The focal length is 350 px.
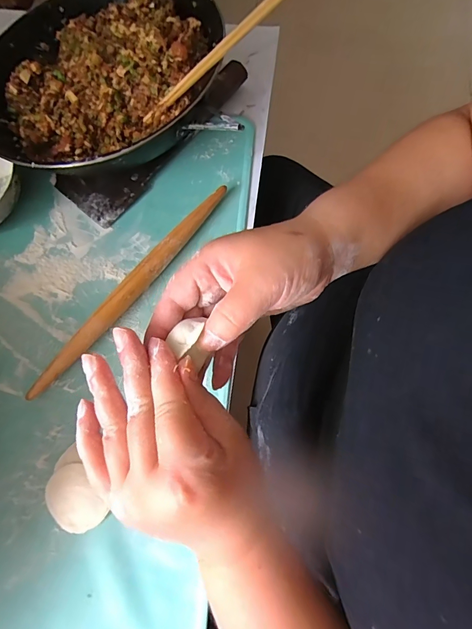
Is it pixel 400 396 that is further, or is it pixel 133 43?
pixel 133 43

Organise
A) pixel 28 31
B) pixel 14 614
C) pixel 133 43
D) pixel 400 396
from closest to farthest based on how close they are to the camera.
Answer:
pixel 400 396
pixel 14 614
pixel 133 43
pixel 28 31

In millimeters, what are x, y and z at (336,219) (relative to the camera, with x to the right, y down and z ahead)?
(64, -62, 219)

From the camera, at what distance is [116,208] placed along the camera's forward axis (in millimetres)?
438

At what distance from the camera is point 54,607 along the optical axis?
1.150 feet

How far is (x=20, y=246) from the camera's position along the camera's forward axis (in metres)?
0.434

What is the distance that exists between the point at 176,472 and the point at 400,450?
0.106 metres

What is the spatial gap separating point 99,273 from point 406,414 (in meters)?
0.367

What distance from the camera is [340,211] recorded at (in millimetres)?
222

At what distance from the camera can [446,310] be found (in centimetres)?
17.8

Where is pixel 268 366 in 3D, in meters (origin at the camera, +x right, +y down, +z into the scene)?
(0.035, 0.053, 0.388)

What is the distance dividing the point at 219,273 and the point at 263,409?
0.638 ft

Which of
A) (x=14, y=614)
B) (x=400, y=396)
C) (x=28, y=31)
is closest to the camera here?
(x=400, y=396)

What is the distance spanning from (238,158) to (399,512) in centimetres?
42.6

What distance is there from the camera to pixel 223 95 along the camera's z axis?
1.509 feet

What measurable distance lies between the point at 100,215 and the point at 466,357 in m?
0.419

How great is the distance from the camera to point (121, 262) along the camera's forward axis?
1.405 ft

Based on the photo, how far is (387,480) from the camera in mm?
176

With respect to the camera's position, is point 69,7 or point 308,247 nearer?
point 308,247

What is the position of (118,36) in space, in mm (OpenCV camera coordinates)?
(-147, -349, 403)

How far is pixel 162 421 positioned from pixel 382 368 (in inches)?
4.71

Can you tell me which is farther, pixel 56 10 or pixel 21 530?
pixel 56 10

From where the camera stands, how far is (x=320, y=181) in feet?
1.795
